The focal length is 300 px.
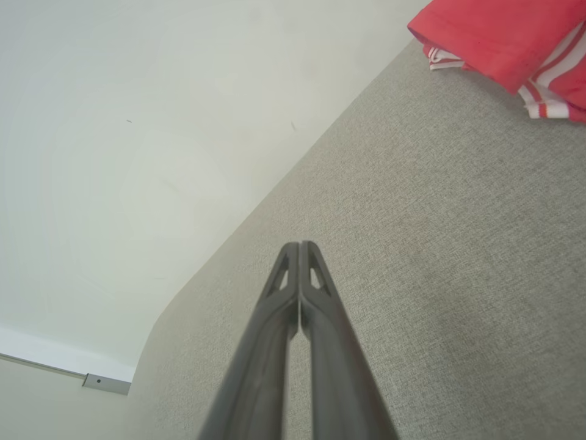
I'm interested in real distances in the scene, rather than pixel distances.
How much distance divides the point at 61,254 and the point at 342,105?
2.378 feet

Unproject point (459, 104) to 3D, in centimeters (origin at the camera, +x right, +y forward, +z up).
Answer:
(14.7, 26.3, 10.3)

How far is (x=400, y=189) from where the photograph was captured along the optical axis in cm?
26.5

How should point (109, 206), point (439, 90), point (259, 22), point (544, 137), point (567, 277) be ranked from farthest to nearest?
point (109, 206), point (259, 22), point (439, 90), point (544, 137), point (567, 277)

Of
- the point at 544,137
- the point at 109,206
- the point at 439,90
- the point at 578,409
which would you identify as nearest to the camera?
the point at 578,409

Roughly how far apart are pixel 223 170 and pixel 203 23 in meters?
0.249

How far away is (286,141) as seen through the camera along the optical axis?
1.980 feet

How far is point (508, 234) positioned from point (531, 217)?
0.048ft

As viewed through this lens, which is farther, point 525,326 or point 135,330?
point 135,330

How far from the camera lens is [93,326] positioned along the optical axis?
87.9 cm

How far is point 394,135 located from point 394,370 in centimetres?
24.1

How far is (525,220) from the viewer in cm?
15.8

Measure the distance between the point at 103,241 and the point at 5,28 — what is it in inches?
16.87

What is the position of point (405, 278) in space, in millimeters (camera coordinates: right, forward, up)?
(78, 202, -41)

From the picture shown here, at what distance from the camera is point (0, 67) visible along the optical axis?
466 mm

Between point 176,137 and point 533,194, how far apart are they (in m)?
0.586

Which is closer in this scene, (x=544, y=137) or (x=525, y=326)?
(x=525, y=326)

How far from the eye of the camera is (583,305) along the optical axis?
0.120 meters

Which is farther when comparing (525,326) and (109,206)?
(109,206)

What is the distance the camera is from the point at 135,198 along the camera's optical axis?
2.190ft

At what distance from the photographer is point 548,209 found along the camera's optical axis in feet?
0.496

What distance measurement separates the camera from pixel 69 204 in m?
0.664

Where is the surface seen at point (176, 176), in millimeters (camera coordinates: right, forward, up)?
(-240, 642, 89)
